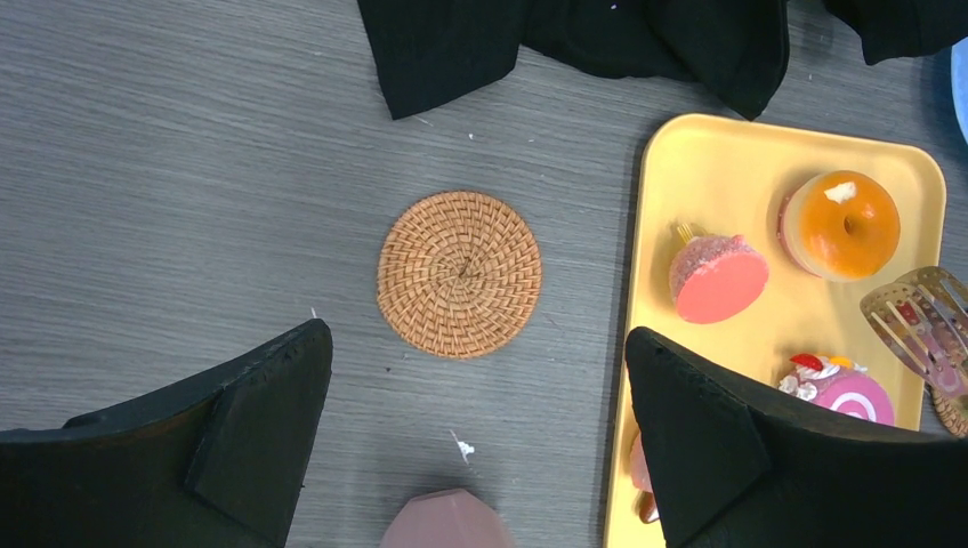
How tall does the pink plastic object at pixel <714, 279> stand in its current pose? 4.9 centimeters
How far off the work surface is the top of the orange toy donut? 3.8 centimeters
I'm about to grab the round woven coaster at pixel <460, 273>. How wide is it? 9.6 centimeters
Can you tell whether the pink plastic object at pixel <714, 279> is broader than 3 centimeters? Yes
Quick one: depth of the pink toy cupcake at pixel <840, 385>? 30.0 centimeters
